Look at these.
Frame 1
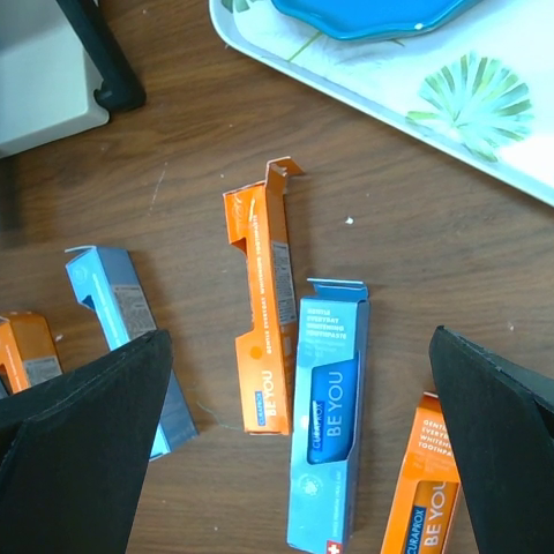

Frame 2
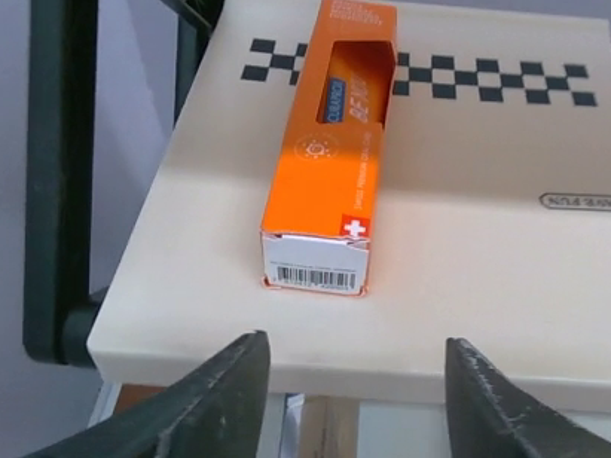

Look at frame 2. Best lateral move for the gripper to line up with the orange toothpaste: left.
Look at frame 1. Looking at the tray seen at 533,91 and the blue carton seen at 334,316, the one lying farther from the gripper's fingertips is the tray.
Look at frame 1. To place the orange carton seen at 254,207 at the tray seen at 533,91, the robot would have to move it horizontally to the right in the image.
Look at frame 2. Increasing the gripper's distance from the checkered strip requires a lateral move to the left.
